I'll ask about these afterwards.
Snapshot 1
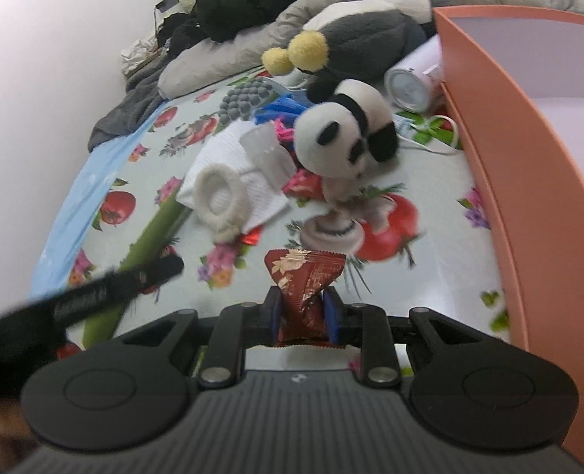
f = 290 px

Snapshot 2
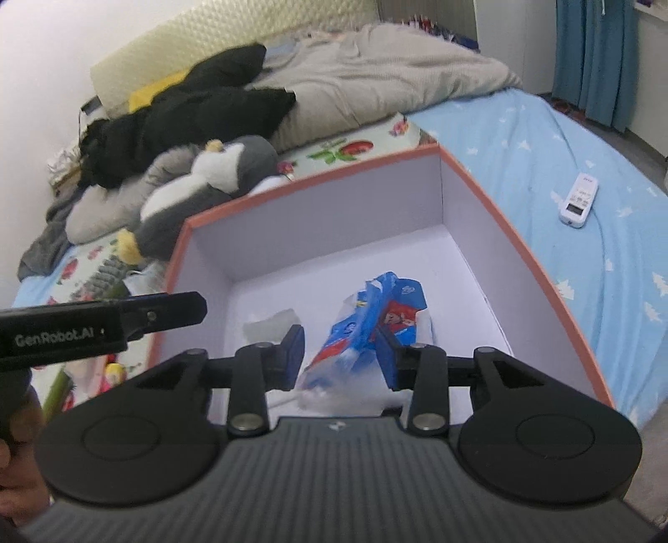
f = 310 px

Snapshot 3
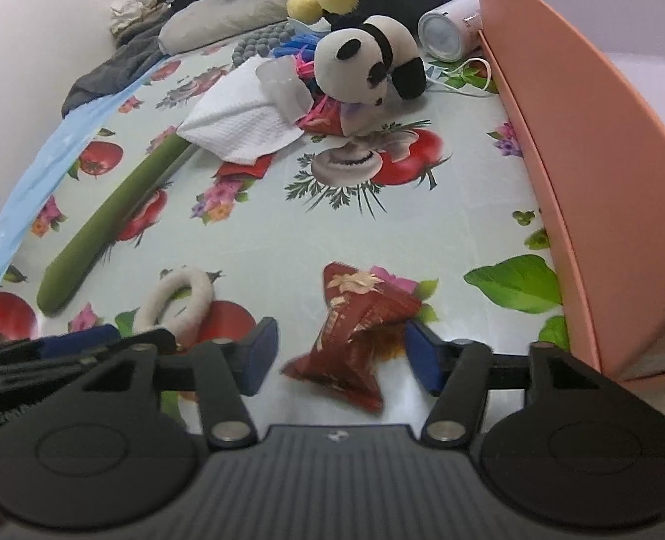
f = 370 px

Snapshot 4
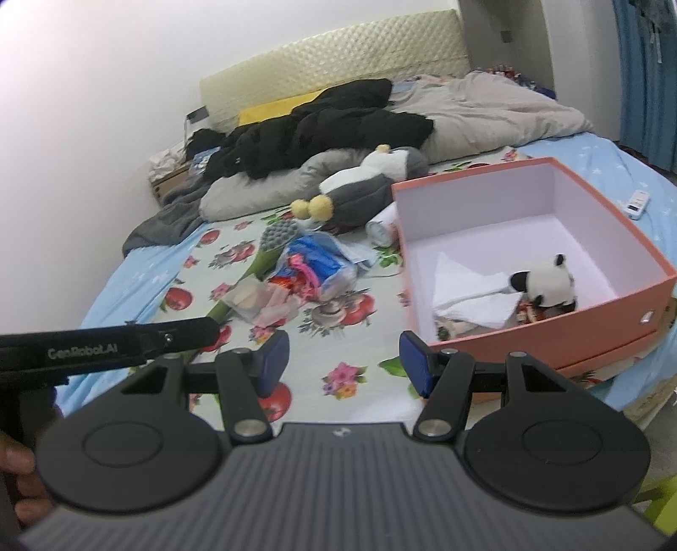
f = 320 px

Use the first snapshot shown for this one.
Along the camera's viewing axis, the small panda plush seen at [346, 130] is 7.5 in out.
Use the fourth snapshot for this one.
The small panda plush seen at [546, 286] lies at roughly 11.6 in from the camera.
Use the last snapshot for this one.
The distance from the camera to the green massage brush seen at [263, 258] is 24.4 in.
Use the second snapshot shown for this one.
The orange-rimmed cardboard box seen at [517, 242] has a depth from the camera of 8.0 in.
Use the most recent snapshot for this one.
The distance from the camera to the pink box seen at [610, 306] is 8.1 in.
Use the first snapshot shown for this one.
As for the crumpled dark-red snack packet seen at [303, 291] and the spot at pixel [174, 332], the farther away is the crumpled dark-red snack packet seen at [303, 291].
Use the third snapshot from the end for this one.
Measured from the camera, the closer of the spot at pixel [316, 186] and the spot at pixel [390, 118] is the spot at pixel [316, 186].
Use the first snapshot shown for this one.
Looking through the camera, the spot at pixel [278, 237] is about 10.3 in away.
